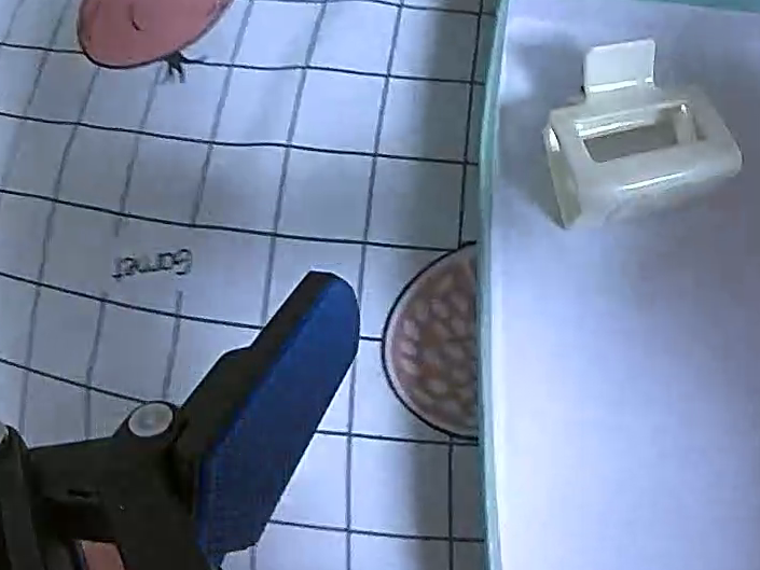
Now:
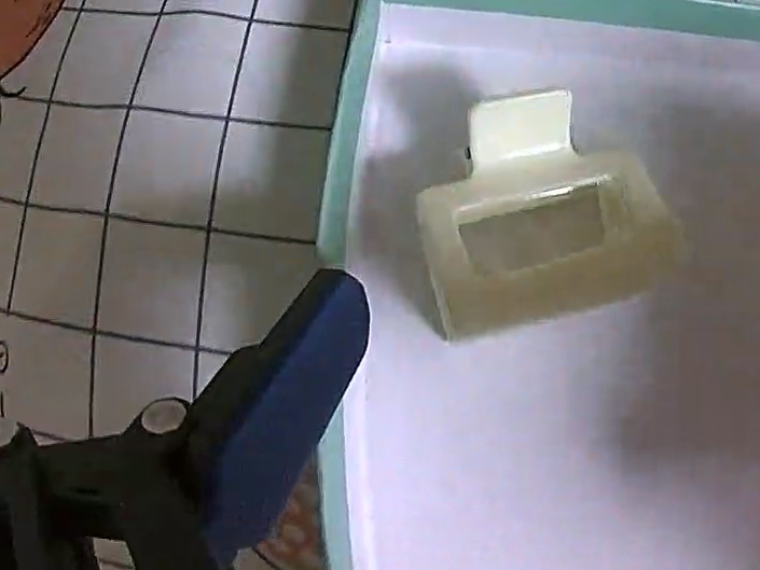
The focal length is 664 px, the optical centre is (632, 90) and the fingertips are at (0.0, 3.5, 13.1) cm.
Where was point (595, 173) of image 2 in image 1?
[672, 101]
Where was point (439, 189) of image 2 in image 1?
[564, 110]
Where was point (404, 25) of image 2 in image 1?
[526, 5]
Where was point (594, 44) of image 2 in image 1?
[667, 18]
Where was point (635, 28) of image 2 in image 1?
[697, 7]
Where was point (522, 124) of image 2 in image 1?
[620, 64]
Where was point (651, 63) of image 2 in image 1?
[708, 34]
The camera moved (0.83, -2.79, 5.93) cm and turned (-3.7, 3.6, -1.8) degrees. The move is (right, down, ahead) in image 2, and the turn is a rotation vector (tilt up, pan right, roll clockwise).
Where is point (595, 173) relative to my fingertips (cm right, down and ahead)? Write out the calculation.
Match in image 1: (672, 101)
Lens distortion: small
With the camera's turn undone = (672, 101) rotated by (3.7, -3.6, 1.8) degrees = (631, 59)
Disparity in y = 59 − 173 = -114 px
Pixels from centre = 59 − 90 = -31 px
Depth = (focal length × move down − pixels from centre × move ahead) ÷ disparity = (664 × (-2.79) − (-31) × 5.93) ÷ (-114) = (-1852.56 − (-183.83)) ÷ (-114) = -1668.73 ÷ (-114) = 14.6 cm
Right of the camera = (x − centre x) × depth ÷ focal length = (595 − 632) × 14.6 ÷ 664 = -0.8 cm
Down from the camera = (y − centre y) × depth ÷ focal length = (173 − 90) × 14.6 ÷ 664 = 1.8 cm
From the fingertips = (right, down, depth) − fingertips = (-0.8, 1.8, 14.6) − (0.0, 3.5, 13.1) = (-0.8, -1.7, 1.5) cm
Between the fingers? no
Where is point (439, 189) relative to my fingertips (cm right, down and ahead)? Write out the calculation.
Match in image 1: (564, 110)
Lens distortion: small
With the camera's turn undone = (564, 110) rotated by (3.7, -3.6, 1.8) degrees = (522, 64)
Disparity in y = 64 − 189 = -125 px
Pixels from centre = 64 − 90 = -26 px
Depth = (focal length × move down − pixels from centre × move ahead) ÷ disparity = (664 × (-2.79) − (-26) × 5.93) ÷ (-125) = (-1852.56 − (-154.18)) ÷ (-125) = -1698.38 ÷ (-125) = 13.6 cm
Right of the camera ≈ -4.1 cm
Down from the camera ≈ 2.1 cm
From the fingertips = (right, down, depth) − fingertips = (-4.1, 2.1, 13.6) − (0.0, 3.5, 13.1) = (-4.1, -1.4, 0.5) cm
Between the fingers? maybe
